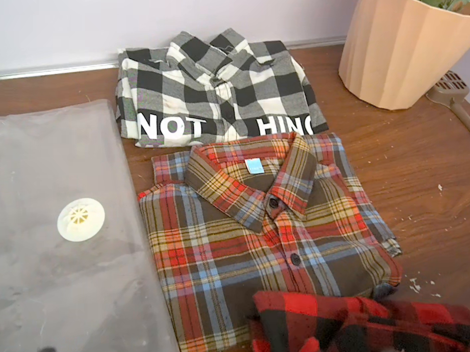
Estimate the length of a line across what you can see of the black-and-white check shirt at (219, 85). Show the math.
Actual size: about 29.7 cm
Endpoints: (116, 95), (306, 78)
Apparent size = sqrt((306 - 116)^2 + (95 - 78)^2) = 191 px
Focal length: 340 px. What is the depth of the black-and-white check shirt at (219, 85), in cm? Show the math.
Depth = focal length * actual size / apparent size = 340 * 29.7 / 191 = 52.9 cm
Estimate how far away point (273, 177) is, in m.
0.43
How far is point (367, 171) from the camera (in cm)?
51.1
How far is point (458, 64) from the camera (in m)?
0.69
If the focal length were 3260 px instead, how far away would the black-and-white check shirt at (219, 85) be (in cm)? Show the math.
Depth = focal length * actual size / apparent size = 3260 * 29.7 / 191 = 506.9 cm
